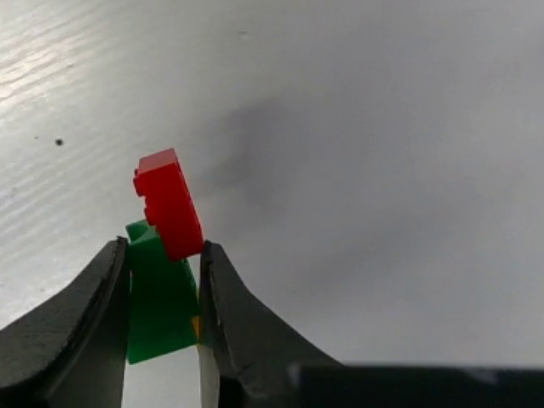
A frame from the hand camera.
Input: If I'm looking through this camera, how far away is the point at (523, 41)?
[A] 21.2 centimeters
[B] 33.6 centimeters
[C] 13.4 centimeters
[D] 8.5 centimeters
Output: [A]
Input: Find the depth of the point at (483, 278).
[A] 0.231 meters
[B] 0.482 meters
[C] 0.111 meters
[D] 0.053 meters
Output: [A]
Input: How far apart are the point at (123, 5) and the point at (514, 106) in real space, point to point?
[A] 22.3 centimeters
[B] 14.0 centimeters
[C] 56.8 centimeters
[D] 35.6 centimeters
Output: [B]
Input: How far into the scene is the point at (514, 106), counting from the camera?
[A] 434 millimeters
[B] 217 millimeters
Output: [B]
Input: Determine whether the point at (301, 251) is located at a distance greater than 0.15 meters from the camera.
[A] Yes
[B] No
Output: [A]
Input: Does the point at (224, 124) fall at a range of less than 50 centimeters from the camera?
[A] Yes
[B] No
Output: [A]
